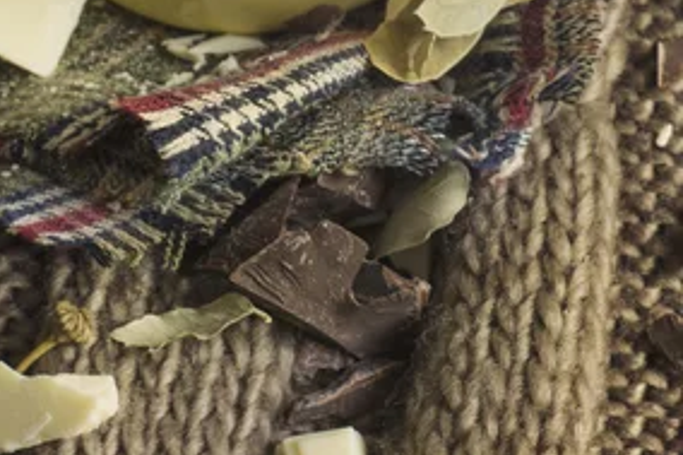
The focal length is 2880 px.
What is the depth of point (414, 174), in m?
0.48
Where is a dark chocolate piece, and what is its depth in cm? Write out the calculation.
Position in the image: (335, 290)
Edge pixels: (248, 258), (419, 326)
Size in pixels = √((419 − 248)² + (326 − 258)²) = 184 px
Real size ≈ 3.0 cm
Distance = focal length × real size / size in pixels = 2880 × 3.0 / 184 = 47.0 cm
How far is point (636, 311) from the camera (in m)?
0.47
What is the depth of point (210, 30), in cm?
50.3
